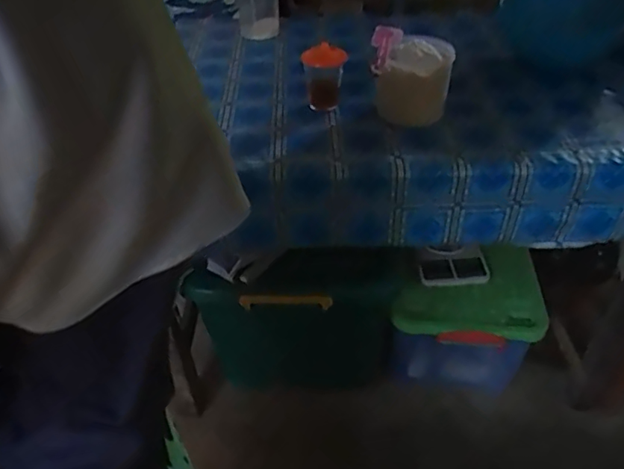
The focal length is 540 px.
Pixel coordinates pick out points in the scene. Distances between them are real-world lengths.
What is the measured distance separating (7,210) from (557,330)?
1236 mm

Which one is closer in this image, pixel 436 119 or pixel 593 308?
pixel 436 119

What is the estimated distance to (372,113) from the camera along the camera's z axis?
0.923m

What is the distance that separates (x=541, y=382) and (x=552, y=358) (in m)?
0.088

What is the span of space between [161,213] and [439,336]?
37.99 inches

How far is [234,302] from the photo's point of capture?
116.7 centimetres

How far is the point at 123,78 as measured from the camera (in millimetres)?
168

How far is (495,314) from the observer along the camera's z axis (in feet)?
3.680

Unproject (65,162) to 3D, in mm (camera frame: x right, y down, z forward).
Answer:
(-80, -23, 175)

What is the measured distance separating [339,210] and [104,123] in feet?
2.180

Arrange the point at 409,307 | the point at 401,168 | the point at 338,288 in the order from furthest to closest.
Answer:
the point at 409,307 > the point at 338,288 > the point at 401,168

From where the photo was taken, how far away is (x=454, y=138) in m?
0.836

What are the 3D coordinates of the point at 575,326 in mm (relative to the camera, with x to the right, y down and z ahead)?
(619, 216, 1259)

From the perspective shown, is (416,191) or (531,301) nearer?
(416,191)

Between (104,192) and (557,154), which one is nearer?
(104,192)

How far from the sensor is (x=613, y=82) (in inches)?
35.05

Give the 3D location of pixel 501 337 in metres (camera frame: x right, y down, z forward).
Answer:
(0.384, 0.209, 1.086)

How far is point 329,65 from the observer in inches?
35.85

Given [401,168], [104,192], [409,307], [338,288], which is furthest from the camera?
[409,307]

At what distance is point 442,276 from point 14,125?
3.585 ft

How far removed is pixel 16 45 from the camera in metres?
0.141

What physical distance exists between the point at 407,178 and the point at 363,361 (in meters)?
0.590

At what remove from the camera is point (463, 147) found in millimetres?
823
